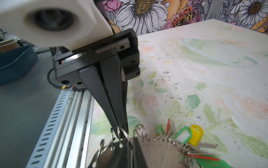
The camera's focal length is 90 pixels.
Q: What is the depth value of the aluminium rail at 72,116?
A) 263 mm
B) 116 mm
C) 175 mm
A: A)
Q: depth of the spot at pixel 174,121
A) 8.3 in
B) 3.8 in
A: A)
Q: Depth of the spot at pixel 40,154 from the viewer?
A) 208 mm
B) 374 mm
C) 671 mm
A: A)
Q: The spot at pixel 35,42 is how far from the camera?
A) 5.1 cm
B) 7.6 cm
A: A)
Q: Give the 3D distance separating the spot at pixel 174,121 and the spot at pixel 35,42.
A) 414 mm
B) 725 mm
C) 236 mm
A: C)
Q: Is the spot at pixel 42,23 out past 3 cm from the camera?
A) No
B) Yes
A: B)
